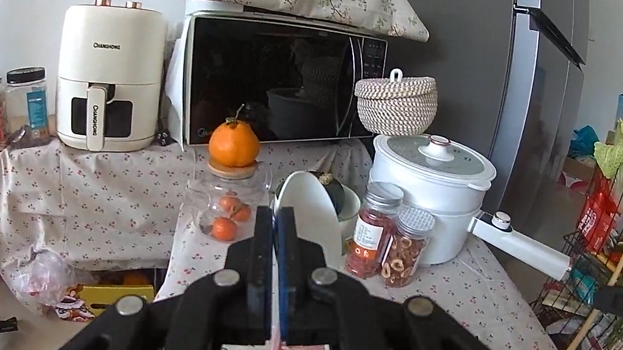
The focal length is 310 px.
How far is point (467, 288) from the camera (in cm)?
40.1
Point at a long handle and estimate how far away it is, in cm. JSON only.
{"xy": [98, 92], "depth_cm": 47.0}
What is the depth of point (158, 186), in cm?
61.2
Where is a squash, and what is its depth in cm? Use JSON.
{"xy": [232, 142], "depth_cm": 47.0}
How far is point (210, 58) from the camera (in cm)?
53.4
